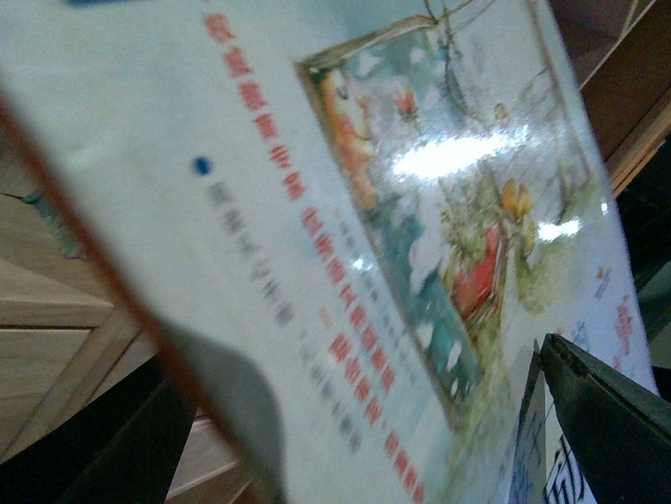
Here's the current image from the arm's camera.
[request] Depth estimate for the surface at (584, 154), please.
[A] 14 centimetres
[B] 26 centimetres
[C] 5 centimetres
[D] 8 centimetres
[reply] A
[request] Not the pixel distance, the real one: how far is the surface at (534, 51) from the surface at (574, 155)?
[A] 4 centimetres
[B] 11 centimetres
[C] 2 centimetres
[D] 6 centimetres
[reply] A
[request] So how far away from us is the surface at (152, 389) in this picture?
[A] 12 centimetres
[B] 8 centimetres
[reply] B
